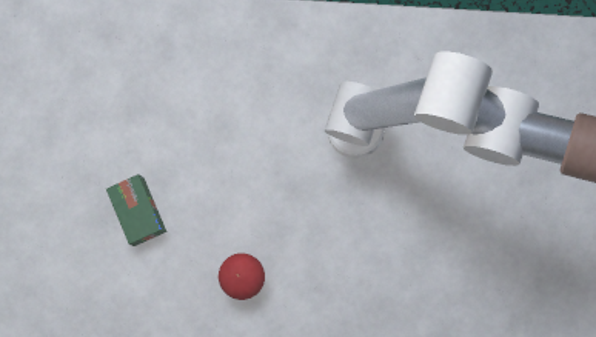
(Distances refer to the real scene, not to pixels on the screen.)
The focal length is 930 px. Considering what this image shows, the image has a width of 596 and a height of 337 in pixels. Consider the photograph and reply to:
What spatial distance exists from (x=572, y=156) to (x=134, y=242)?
0.620 m

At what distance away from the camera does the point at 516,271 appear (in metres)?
1.285

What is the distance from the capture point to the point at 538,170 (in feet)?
4.281

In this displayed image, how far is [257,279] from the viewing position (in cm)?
126.0

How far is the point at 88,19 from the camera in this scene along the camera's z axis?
1.389m

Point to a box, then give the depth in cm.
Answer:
(136, 210), 130.4 cm

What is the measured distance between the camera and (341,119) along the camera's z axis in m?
1.196

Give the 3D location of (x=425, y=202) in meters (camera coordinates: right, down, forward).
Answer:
(0.178, 0.048, 1.309)

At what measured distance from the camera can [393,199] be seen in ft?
4.309

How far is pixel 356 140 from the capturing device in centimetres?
121.6

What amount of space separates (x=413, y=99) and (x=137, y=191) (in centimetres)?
47.3

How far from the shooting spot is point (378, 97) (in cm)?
109.9

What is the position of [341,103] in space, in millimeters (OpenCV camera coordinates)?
(55, -82, 1203)
